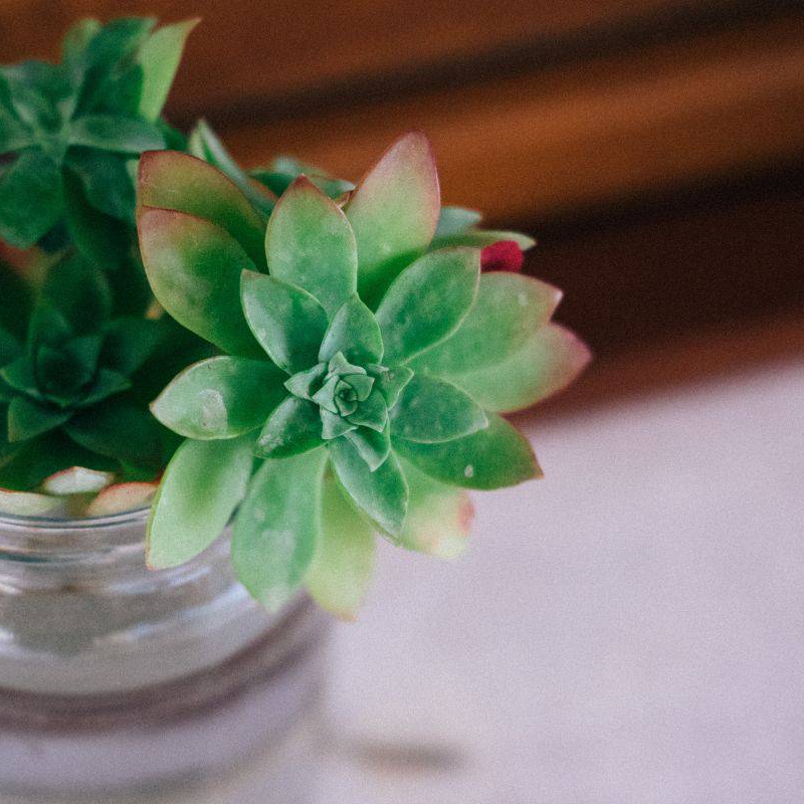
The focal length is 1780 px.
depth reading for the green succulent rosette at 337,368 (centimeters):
30
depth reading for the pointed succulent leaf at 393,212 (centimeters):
31
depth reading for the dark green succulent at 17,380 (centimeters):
33
